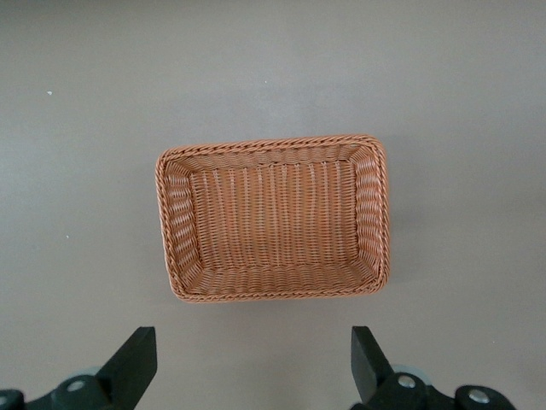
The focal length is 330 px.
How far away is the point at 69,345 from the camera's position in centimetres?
59.2

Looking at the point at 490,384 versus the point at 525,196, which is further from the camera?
the point at 490,384

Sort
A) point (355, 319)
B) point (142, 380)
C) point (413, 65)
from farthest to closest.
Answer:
1. point (355, 319)
2. point (413, 65)
3. point (142, 380)

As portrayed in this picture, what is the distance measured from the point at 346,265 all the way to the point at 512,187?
29.7cm

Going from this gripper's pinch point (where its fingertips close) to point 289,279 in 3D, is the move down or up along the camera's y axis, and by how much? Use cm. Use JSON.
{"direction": "down", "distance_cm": 5.2}

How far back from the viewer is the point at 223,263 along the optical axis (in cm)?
57.0

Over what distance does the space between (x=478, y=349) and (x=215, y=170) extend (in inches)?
21.55

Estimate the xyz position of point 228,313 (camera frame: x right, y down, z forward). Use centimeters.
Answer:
(-8.2, 18.0, 57.2)

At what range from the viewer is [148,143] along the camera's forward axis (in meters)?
0.542

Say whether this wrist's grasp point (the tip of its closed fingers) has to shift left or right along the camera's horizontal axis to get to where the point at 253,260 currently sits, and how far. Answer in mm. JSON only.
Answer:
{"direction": "left", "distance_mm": 27}

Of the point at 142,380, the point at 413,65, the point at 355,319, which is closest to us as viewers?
the point at 142,380

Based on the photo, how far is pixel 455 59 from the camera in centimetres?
51.2

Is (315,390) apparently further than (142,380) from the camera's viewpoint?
Yes

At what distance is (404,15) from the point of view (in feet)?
1.659

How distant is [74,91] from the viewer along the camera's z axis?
0.535 metres

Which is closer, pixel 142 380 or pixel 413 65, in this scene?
pixel 142 380

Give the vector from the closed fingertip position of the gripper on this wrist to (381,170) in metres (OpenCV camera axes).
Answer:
(0.165, -0.118, 0.317)

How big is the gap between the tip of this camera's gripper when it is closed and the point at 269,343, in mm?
447

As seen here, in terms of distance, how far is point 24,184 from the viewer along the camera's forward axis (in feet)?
1.825

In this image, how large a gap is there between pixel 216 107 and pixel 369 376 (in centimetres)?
48.7

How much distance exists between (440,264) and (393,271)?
0.260 feet

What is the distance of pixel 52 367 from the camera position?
1.965 feet

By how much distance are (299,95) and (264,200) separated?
0.585ft

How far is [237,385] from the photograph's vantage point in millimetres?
588

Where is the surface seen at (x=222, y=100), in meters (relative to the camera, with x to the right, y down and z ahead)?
(-0.086, -0.174, 0.530)

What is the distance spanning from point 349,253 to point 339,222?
0.055 m

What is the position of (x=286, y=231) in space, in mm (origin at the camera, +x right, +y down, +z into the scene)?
(18, 37, 557)
